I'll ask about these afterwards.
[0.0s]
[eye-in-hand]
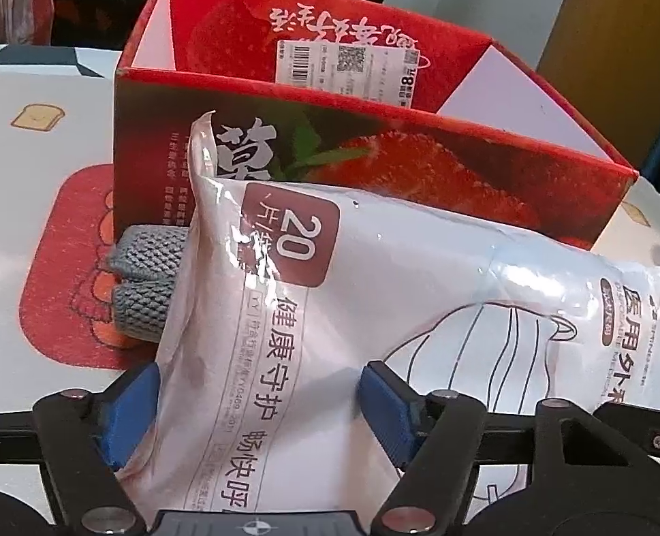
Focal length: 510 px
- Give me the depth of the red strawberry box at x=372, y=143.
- 9.3 inches
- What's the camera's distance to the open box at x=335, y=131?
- 9.0 inches
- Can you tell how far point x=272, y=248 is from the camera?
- 5.9 inches
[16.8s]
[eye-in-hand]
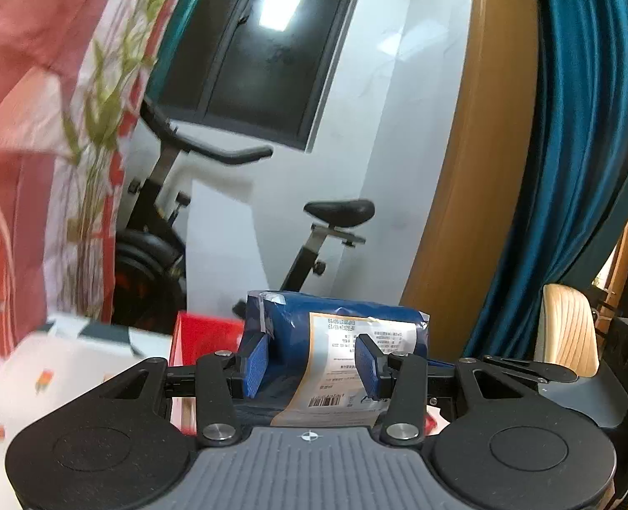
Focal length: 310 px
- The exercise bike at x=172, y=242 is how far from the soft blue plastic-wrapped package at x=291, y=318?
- 37.0 inches
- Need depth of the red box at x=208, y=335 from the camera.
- 17.2 inches
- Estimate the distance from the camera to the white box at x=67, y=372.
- 13.7 inches
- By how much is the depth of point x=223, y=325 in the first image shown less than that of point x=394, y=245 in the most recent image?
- 36.0 inches
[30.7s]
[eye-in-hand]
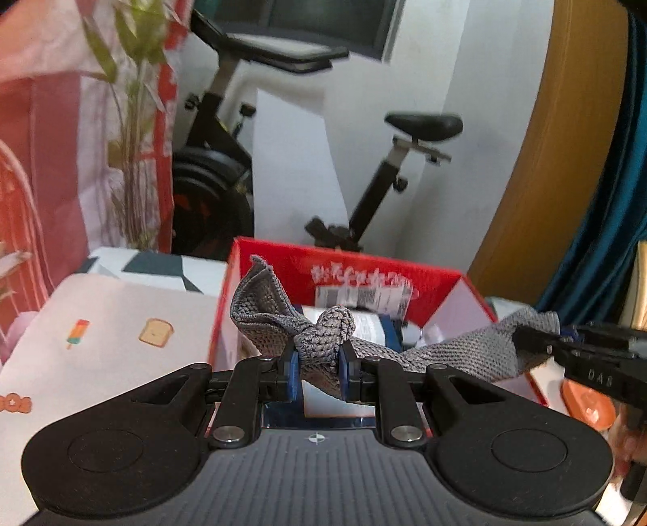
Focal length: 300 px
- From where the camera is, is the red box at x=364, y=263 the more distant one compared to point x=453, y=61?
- no
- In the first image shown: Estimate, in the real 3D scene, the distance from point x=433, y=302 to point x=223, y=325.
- 2.7 inches
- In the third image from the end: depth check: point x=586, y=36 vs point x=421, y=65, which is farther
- point x=586, y=36
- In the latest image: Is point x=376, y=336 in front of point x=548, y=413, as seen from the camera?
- no
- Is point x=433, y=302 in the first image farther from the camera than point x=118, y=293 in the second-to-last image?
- no
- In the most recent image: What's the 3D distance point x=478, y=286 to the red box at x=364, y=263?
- 22.3 inches
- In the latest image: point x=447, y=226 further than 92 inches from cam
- no
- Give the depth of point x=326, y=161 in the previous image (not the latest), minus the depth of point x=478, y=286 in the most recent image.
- 21.7 inches
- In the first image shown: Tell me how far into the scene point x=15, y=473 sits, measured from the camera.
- 7.0 inches
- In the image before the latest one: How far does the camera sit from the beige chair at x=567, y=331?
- 22.9 inches
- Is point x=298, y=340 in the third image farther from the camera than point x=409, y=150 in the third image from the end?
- no
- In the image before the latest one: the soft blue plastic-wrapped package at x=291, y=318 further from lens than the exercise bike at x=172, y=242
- no
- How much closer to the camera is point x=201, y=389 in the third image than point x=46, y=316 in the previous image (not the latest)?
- 14.0 inches
